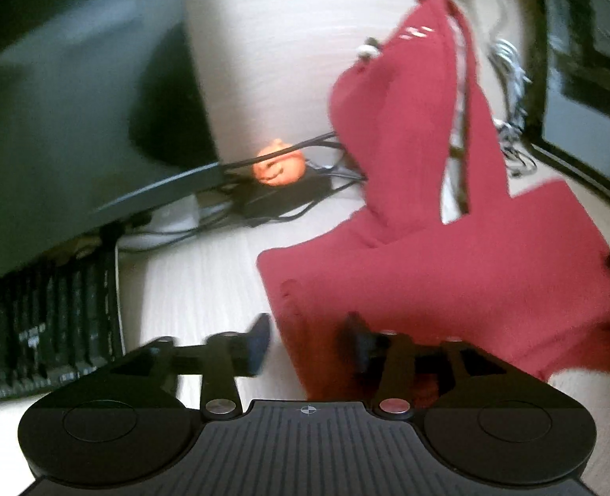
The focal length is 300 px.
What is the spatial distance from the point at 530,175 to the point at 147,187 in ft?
1.612

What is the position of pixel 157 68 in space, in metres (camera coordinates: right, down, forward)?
(-0.107, -0.130, 0.165)

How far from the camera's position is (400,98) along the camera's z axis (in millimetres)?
196

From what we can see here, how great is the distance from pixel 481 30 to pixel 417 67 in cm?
30.9

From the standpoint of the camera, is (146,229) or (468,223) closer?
(468,223)

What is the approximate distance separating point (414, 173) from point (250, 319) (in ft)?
0.556

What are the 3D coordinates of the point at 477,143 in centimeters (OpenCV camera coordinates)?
(16.0, -9.7, 23.0)

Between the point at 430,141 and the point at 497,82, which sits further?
the point at 497,82

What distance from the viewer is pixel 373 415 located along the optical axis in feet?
0.195

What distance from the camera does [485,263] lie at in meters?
0.167

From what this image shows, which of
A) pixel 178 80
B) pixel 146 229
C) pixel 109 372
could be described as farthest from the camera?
pixel 146 229

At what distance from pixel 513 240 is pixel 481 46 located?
1.262 ft

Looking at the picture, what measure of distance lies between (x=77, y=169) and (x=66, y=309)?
0.397ft

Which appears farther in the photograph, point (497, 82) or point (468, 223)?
point (497, 82)

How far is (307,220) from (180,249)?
14.7 centimetres

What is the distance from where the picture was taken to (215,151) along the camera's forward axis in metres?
0.211

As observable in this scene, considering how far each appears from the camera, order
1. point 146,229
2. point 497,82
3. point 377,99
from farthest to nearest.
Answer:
point 497,82
point 146,229
point 377,99

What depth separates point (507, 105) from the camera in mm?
399

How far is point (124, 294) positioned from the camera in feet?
0.877

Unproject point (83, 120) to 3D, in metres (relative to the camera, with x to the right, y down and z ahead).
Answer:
(-0.168, -0.097, 0.162)

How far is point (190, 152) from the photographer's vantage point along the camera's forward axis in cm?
20.5

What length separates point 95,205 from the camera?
0.197 meters

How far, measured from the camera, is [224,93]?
0.299m
